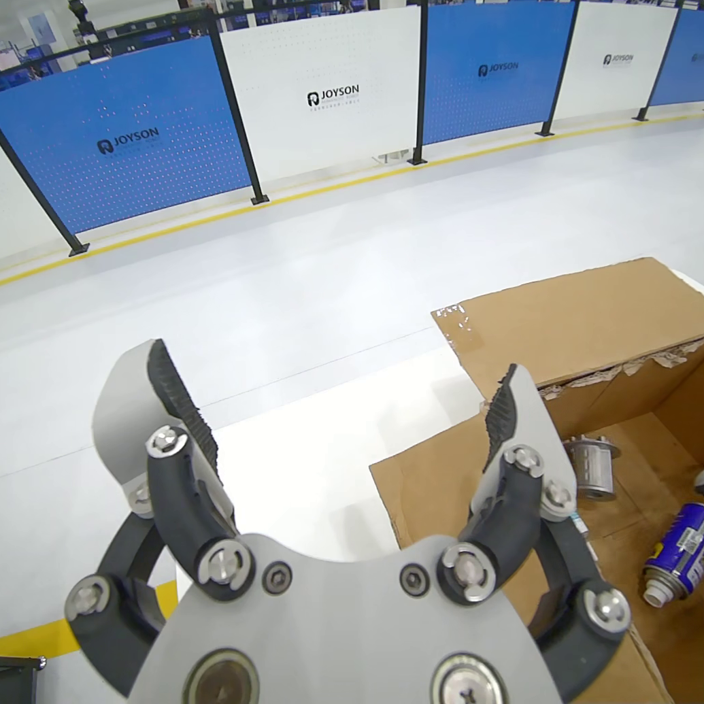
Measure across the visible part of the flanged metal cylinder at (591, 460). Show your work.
True size ~ 6.6 cm
Edges: (590, 499), (592, 439)
Size in the image = sqrt((592 - 590)**2 + (499 - 439)**2) = 60 px
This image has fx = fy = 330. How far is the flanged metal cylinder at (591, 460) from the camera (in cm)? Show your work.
Distance = focal length * true size / size in the image = 330 * 6.6 / 60 = 36.3 cm
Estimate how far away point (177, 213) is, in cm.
258.8
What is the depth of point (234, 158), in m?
2.407
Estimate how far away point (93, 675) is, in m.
0.827
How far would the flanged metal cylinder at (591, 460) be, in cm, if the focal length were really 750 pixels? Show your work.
Distance = focal length * true size / size in the image = 750 * 6.6 / 60 = 82.5 cm
